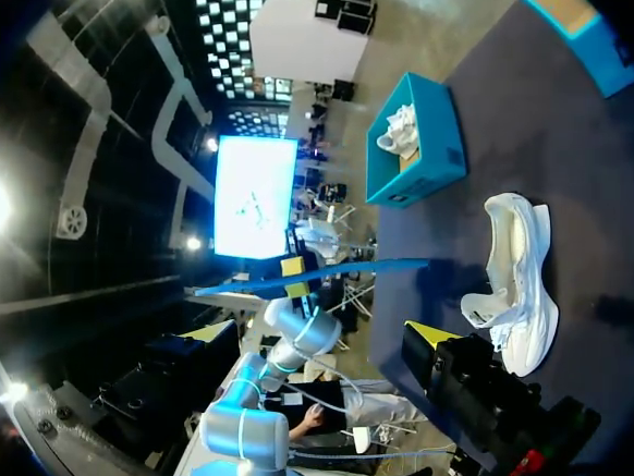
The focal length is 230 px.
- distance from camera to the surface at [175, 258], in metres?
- 5.294 m
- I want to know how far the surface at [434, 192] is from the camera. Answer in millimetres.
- 592 mm
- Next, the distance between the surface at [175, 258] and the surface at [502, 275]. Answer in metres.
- 6.480 m
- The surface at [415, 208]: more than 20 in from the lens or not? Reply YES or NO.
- YES
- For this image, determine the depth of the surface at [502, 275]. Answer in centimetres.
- 26.6 cm
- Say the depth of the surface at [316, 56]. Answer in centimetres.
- 433.4 cm
